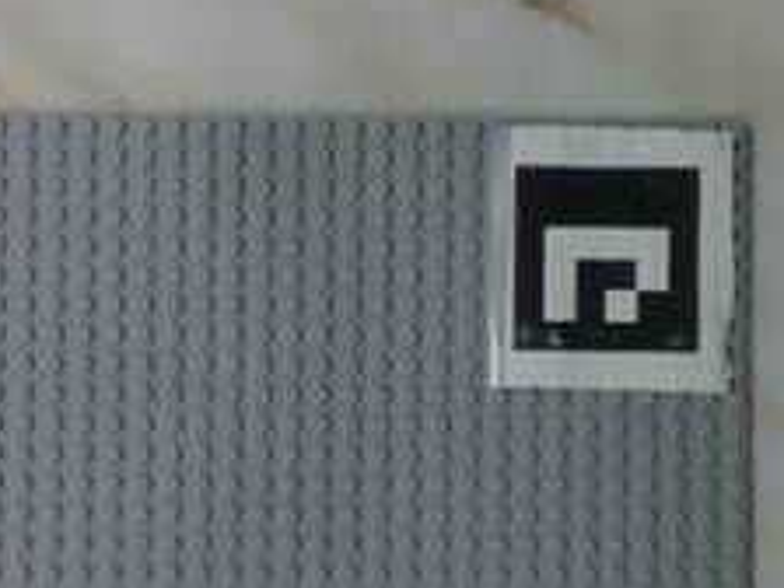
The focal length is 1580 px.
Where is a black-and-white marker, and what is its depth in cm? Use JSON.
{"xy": [617, 194], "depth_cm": 42.8}
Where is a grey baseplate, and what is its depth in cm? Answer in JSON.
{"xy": [26, 435], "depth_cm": 42.6}
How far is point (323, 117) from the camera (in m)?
0.430
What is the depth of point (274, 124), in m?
0.430
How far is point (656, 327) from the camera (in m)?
0.427
